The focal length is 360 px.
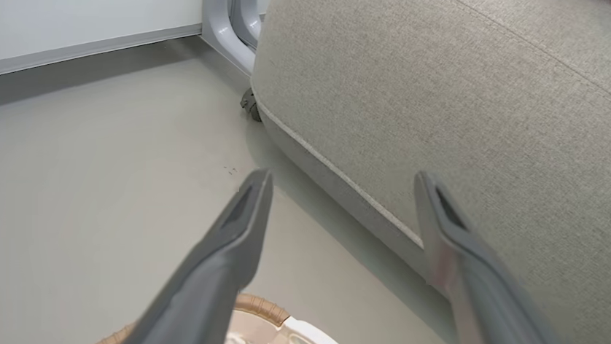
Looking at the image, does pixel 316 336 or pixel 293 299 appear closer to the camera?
pixel 316 336

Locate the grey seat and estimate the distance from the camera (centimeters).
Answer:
(521, 130), 25.9 centimeters

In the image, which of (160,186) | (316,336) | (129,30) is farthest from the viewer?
(129,30)

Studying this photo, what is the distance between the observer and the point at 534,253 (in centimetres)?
28.5

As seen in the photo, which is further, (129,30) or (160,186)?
(129,30)

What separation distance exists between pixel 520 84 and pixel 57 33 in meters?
0.545

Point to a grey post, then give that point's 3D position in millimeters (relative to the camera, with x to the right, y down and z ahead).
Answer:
(221, 1), at (-140, -287, 602)

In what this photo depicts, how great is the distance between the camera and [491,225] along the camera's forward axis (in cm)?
30.0

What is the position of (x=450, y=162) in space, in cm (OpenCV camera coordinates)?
(12.7, -0.8, 30.2)

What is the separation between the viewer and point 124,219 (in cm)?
43.5

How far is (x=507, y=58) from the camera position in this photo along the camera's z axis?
261 mm

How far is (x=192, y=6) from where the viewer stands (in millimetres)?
590

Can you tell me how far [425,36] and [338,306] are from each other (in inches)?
12.33

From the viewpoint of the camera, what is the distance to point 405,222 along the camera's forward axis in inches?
14.67

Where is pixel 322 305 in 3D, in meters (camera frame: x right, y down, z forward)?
(0.021, 0.157, 0.423)

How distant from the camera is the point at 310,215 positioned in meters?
0.507

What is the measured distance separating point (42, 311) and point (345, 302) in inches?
12.24

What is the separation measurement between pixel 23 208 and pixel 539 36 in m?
0.540

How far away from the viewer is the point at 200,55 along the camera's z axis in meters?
0.691
